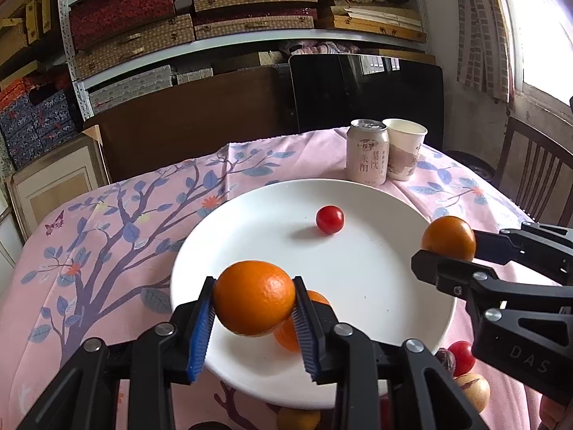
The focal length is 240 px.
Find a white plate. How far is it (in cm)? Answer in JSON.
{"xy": [360, 266], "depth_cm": 21.7}
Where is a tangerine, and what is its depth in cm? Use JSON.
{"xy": [450, 237], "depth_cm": 9.0}
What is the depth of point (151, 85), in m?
0.870
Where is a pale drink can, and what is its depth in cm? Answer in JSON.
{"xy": [367, 137], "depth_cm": 28.5}
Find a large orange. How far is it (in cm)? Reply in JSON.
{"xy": [252, 294], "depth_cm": 9.5}
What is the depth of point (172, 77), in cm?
89.5
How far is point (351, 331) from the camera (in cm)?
7.4
